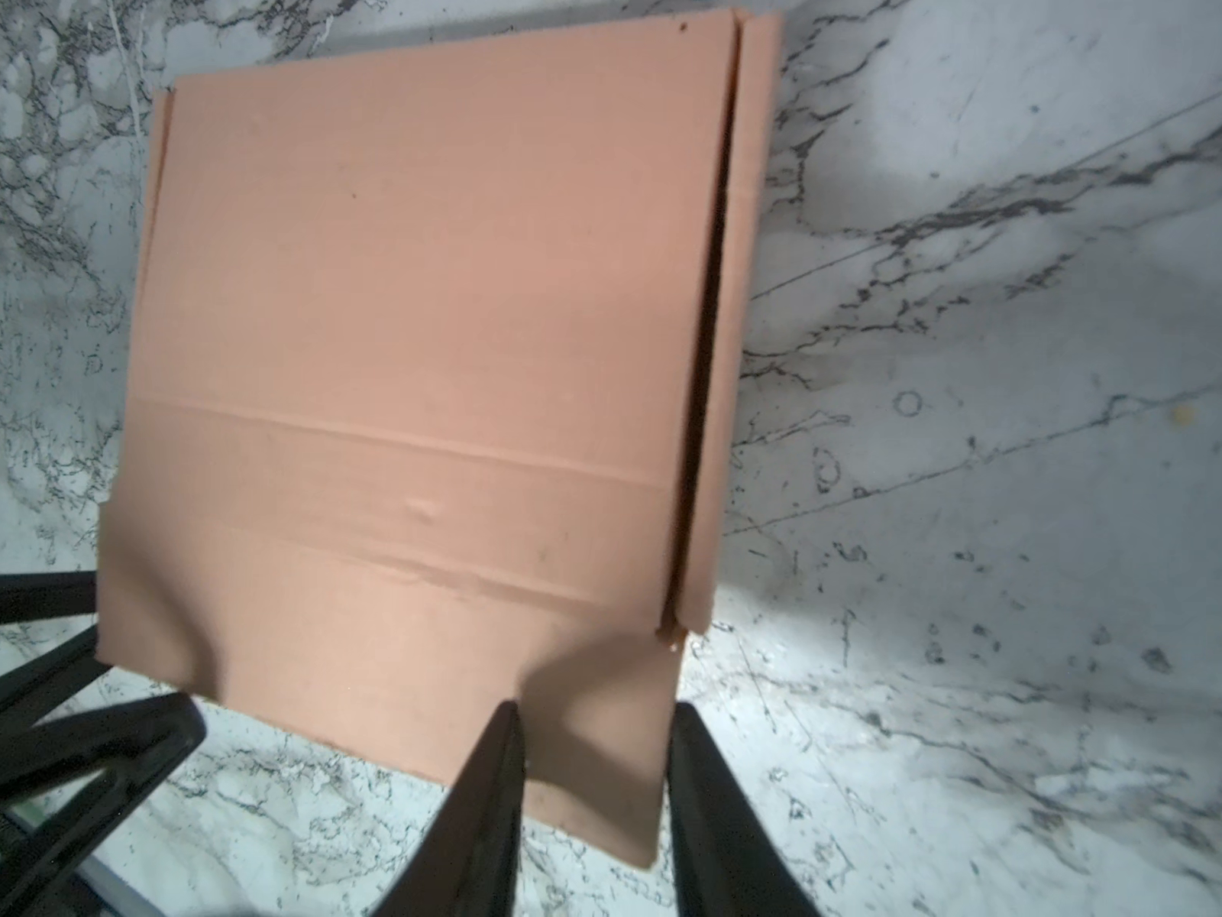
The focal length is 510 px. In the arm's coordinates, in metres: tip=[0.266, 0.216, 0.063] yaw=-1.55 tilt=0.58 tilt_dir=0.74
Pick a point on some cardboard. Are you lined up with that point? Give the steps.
Cardboard: pixel (413, 510)
Going straight down, the gripper lands at: (603, 737)
Gap right in the picture ≈ -0.038 m
Gap up in the picture ≈ 0.038 m
Picture right, in the arm's axes = (cos(yaw), sin(yaw)) = (cos(-1.55), sin(-1.55)) = (0.021, -1.000)
Picture up, in the arm's axes = (-sin(yaw), cos(yaw)) = (1.000, 0.021)
Move = gap right × picture right + gap up × picture up = -0.038 × (0.021, -1.000) + 0.038 × (1.000, 0.021) = (0.037, 0.039) m
New position = tip + move = (0.266, 0.216) + (0.037, 0.039) = (0.303, 0.255) m
Length of the move = √(0.037² + 0.039²) = 0.054 m
Lined up (within 0.02 m)? 0.054 ≥ 0.02, so no
